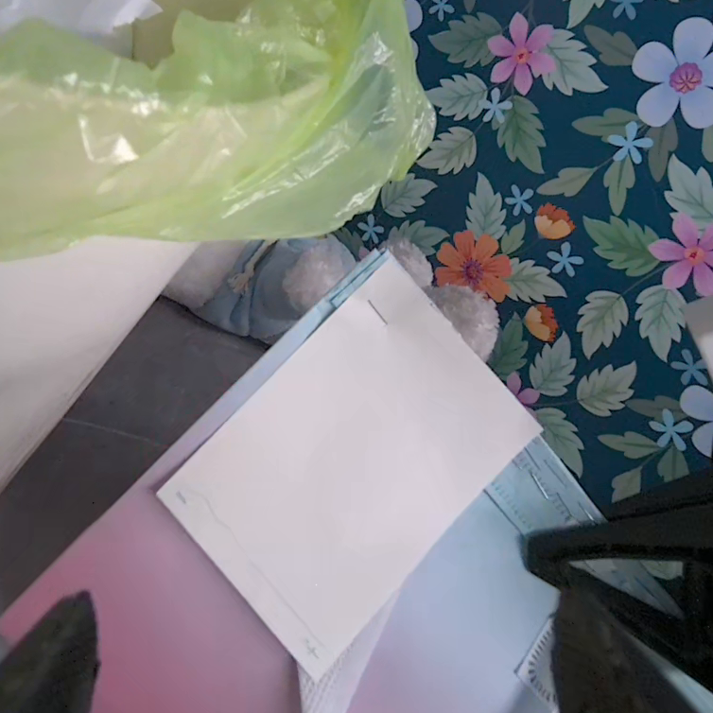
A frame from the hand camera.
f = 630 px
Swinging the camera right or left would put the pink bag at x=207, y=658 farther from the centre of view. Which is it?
right
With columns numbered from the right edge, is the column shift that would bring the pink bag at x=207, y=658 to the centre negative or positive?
negative
